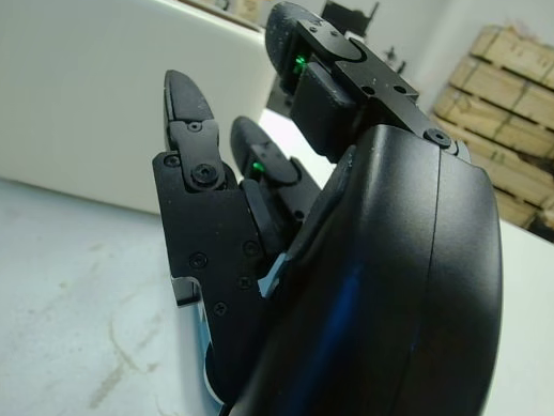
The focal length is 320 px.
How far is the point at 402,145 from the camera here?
6.9cm

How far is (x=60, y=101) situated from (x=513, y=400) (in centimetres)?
38.8

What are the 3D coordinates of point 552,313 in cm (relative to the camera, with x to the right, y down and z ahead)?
(30.8, 11.9, 36.0)

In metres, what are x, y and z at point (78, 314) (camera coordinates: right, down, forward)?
(-0.105, 0.056, 0.170)

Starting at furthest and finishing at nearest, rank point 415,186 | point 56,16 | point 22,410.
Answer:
point 56,16
point 22,410
point 415,186

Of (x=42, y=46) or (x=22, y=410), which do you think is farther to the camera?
(x=42, y=46)

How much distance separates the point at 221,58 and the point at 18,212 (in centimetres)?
16.4

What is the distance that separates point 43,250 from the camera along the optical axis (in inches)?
7.48

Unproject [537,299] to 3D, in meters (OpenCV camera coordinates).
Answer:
(0.300, 0.106, 0.371)

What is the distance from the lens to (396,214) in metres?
0.059

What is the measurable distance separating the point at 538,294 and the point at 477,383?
1.456 feet

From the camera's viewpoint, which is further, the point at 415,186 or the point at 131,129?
the point at 131,129

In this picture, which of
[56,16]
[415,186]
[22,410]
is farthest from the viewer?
[56,16]

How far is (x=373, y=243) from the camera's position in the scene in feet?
0.179

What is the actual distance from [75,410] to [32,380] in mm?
24

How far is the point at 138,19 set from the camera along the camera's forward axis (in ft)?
0.619

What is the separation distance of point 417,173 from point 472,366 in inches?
1.38

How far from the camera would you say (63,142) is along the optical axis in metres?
0.225

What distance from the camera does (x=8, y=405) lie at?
0.131m

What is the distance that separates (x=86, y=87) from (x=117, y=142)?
4.1cm

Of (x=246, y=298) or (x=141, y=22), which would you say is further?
(x=141, y=22)

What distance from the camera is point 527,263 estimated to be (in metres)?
0.439

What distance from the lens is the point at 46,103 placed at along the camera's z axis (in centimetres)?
20.8
